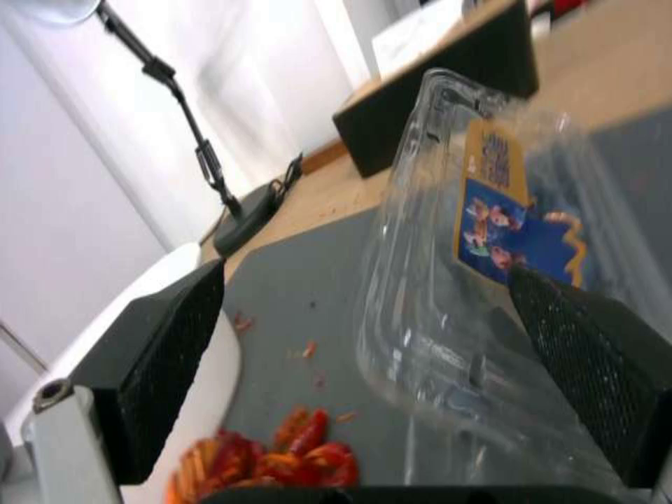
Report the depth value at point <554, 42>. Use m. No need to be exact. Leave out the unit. 0.40
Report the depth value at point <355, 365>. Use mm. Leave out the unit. 250
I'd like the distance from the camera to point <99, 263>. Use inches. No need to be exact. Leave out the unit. 38
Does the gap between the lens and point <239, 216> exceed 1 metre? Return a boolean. False
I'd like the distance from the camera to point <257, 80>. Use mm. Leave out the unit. 658
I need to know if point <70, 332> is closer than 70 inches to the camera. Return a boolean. True
